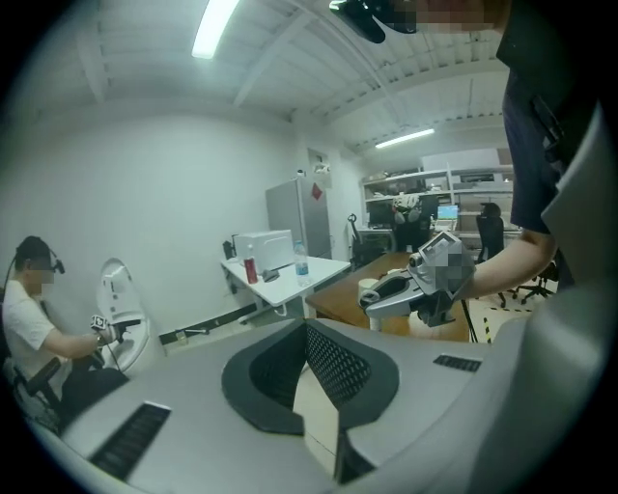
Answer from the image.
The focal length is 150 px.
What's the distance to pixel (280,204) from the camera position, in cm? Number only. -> 153.8
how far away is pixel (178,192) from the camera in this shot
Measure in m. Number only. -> 1.114
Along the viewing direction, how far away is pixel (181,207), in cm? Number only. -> 114.6
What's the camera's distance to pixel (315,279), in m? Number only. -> 0.767
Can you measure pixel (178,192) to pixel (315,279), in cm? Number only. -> 149.1
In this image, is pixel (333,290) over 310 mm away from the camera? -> Yes
